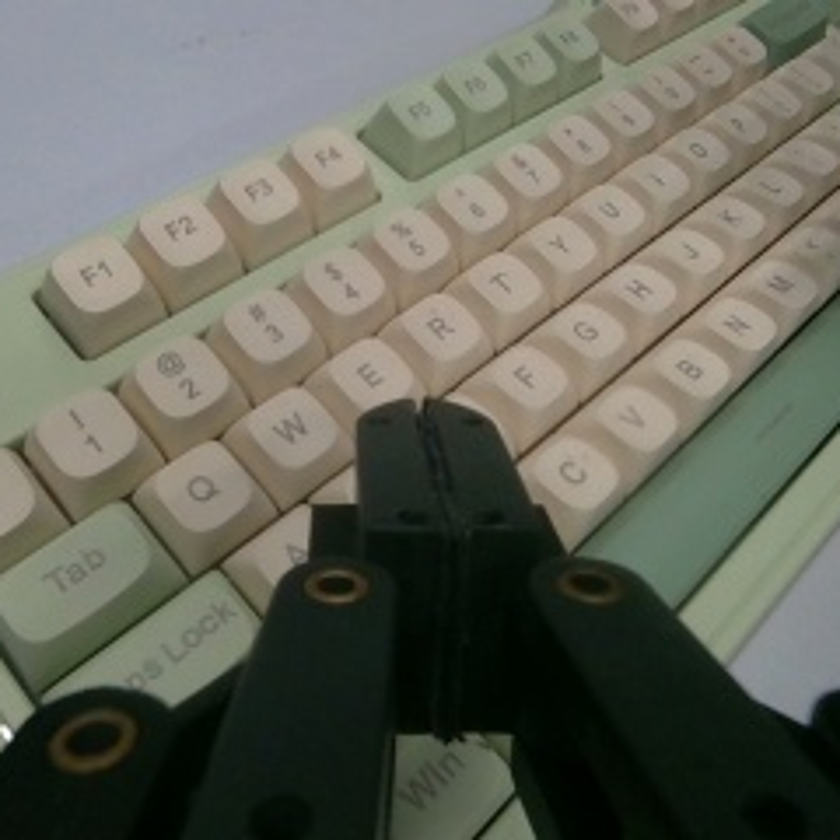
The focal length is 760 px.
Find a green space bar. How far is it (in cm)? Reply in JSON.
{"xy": [670, 533], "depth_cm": 13.3}
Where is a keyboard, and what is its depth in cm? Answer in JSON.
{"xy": [568, 243], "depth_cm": 16.6}
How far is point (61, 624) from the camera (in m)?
0.111
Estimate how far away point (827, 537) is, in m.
0.151
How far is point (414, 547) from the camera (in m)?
0.076
